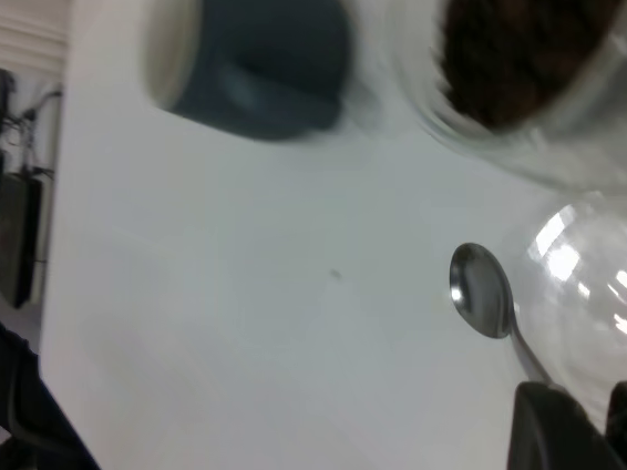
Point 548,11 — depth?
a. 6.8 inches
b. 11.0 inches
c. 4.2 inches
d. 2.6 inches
a. 6.8 inches
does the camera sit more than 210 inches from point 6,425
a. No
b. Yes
a. No
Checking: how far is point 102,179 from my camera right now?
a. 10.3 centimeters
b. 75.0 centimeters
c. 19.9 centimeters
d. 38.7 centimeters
b. 75.0 centimeters
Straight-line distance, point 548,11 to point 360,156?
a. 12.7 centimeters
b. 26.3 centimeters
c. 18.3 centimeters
c. 18.3 centimeters
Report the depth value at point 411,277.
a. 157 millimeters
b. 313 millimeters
b. 313 millimeters
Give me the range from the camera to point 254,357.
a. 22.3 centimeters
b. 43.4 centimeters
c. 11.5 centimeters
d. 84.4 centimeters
b. 43.4 centimeters
